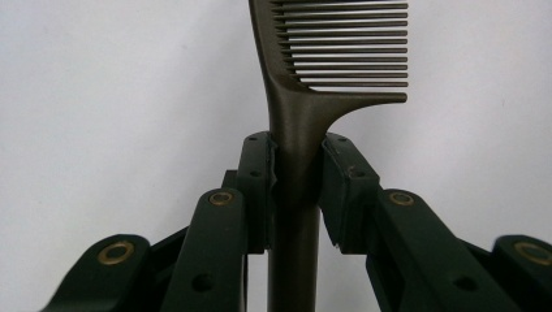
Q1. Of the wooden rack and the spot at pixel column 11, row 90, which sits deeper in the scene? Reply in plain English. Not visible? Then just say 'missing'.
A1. missing

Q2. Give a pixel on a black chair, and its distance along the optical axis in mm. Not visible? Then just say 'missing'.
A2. missing

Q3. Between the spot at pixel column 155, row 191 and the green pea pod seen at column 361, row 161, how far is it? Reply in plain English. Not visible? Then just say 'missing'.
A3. missing

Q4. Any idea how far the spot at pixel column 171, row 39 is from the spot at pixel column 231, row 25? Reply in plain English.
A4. That's roughly 42 millimeters.

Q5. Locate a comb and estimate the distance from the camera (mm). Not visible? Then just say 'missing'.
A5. column 306, row 103, 92 millimeters

